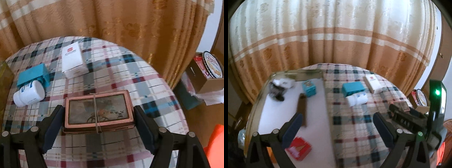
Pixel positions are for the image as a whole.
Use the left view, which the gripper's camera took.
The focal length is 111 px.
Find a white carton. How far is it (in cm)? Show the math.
Position in the image: (73, 61)
Endpoints: (61, 64), (82, 57)
Size in the image = sqrt((82 - 61)^2 + (64 - 57)^2) = 22 px
Real size: about 4.1 cm
Depth = focal length * real size / size in the image = 111 * 4.1 / 22 = 20.7 cm
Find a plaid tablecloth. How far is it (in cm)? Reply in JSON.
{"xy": [114, 83], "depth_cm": 17.7}
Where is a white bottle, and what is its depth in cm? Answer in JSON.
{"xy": [30, 93], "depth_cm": 15.5}
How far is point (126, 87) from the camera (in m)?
0.17
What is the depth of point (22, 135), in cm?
6.3
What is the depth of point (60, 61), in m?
0.24
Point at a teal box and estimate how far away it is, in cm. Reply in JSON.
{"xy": [33, 75], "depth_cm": 18.1}
